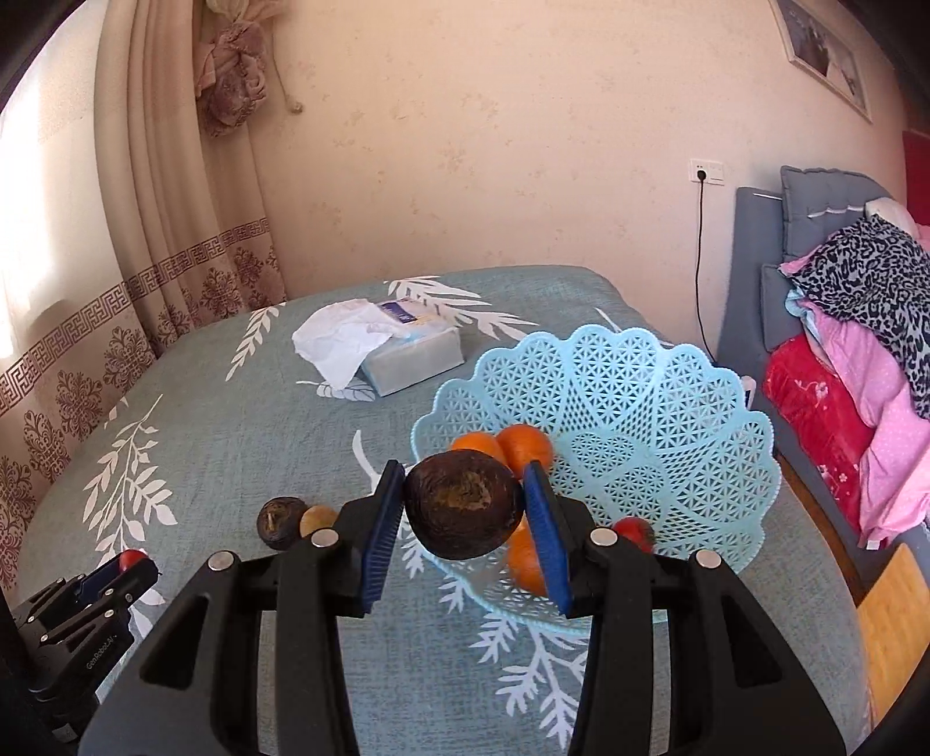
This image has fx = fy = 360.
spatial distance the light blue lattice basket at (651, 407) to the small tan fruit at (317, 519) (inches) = 10
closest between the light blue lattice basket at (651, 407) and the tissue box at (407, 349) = light blue lattice basket
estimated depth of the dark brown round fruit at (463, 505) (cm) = 11
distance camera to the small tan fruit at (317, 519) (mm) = 202
